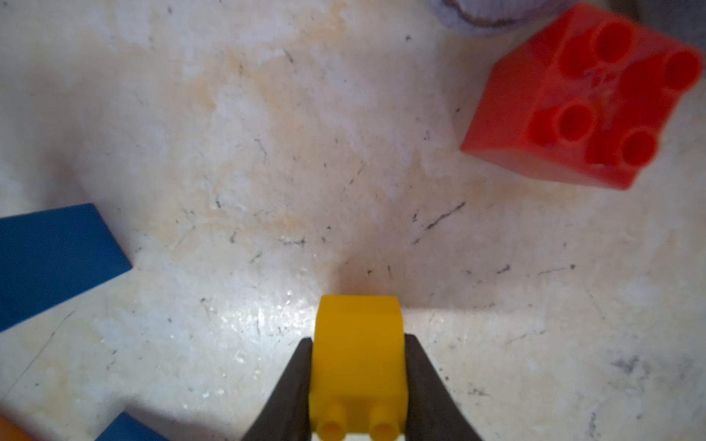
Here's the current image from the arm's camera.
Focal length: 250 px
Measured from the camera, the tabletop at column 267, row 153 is 103 mm away.
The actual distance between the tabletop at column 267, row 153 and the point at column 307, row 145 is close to 17 mm.
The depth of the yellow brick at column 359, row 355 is 82 mm.
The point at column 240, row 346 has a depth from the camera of 120 mm.
